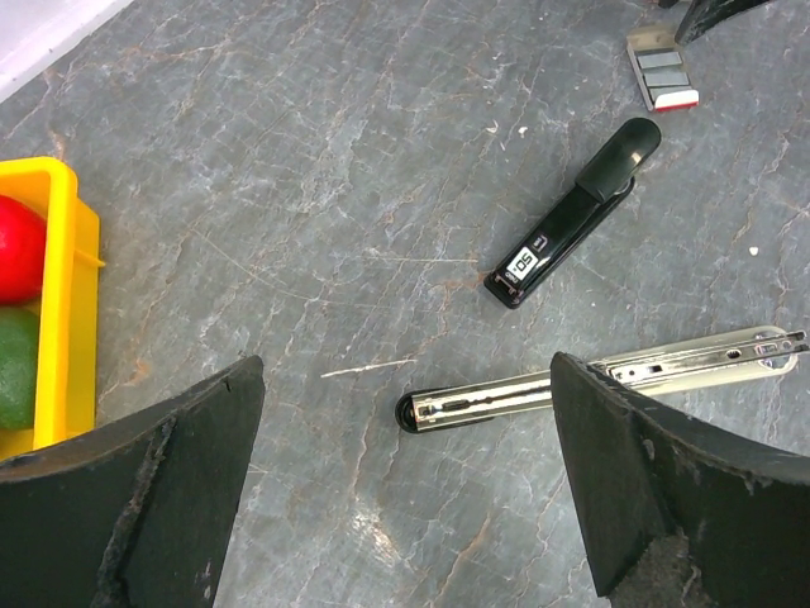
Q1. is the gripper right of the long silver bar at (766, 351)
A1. no

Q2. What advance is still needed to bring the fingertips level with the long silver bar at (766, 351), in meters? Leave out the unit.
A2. 0.107

